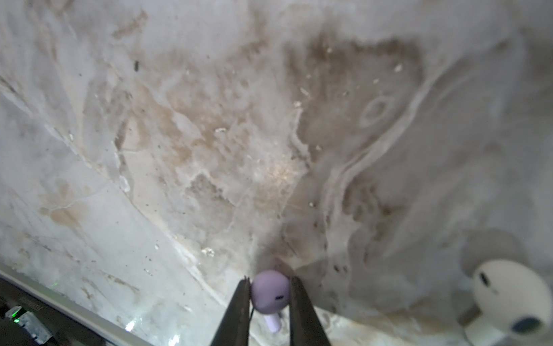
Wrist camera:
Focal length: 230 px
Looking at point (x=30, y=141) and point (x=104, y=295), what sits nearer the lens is point (x=30, y=141).
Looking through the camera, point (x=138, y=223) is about 120 mm away.
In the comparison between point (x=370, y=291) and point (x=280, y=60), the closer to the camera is point (x=280, y=60).
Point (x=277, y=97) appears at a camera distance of 68 mm.
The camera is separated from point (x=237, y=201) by 90 mm.
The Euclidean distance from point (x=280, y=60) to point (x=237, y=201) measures 51 mm.
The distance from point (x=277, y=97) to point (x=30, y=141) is 154 mm.
